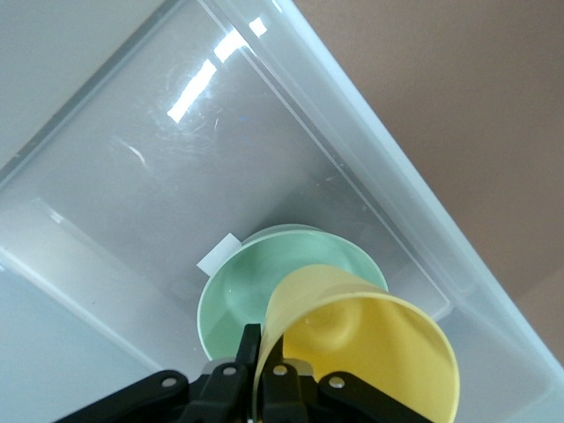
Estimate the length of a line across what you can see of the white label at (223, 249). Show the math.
Real size ~ 3.6 cm
Opposite edges: (202, 271), (235, 238)
Size in the image = sqrt((235 - 202)**2 + (271 - 238)**2) = 47 px
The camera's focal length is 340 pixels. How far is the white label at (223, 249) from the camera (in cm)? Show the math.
Distance = focal length * real size / size in the image = 340 * 3.6 / 47 = 26.0 cm
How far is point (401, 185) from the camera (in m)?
0.241
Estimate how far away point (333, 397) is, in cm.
10.3
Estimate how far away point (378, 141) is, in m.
0.229
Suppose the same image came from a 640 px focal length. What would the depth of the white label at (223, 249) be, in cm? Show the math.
Distance = focal length * real size / size in the image = 640 * 3.6 / 47 = 49.0 cm
